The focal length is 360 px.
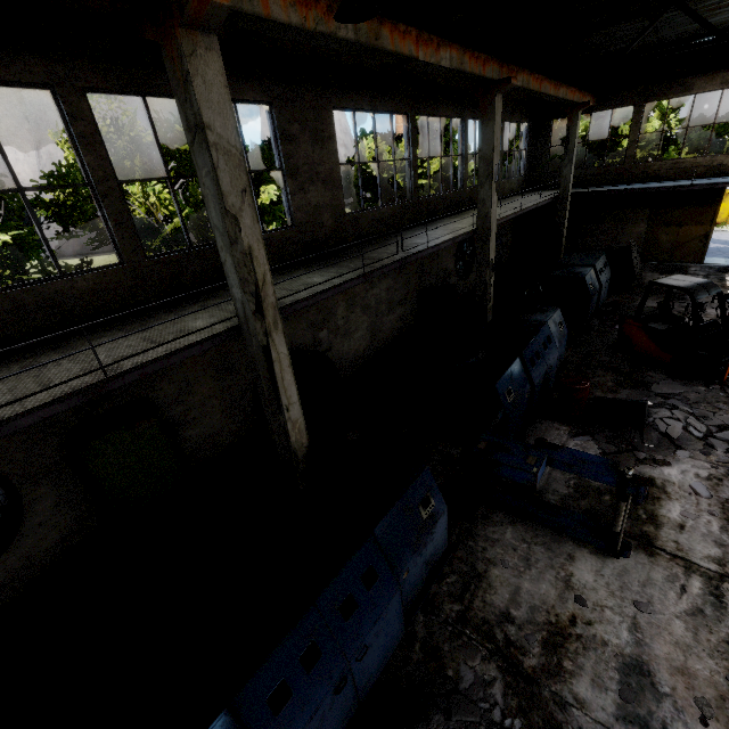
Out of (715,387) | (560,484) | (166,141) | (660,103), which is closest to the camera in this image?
(560,484)

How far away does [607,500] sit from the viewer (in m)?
6.84

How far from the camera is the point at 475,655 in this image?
4.91m

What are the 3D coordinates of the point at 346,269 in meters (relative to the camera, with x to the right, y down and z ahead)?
(-0.41, -2.20, 8.41)

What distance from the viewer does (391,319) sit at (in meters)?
13.5

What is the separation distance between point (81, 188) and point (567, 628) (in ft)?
61.3

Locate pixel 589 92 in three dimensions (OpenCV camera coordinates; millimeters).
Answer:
(11254, -13590, 18234)

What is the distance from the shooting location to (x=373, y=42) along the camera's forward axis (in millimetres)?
6082

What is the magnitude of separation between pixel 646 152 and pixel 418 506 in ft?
146

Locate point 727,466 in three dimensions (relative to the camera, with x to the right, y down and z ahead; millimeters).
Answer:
(7200, 2023, 7234)

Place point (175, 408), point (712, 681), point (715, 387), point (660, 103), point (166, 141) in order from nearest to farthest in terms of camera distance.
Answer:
1. point (712, 681)
2. point (175, 408)
3. point (715, 387)
4. point (166, 141)
5. point (660, 103)

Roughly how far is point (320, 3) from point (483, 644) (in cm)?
925

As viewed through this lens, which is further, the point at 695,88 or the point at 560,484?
the point at 695,88

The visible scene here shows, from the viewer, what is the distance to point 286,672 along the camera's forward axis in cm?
364

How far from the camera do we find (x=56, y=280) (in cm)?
585

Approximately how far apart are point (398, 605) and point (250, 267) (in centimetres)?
504

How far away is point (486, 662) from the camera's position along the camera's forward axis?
484 centimetres

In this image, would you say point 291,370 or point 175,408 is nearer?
point 291,370

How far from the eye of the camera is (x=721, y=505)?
649cm

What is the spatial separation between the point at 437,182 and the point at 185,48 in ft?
67.4

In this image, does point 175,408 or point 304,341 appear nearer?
point 175,408

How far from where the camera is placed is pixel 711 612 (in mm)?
5055

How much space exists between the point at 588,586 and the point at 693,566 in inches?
66.3
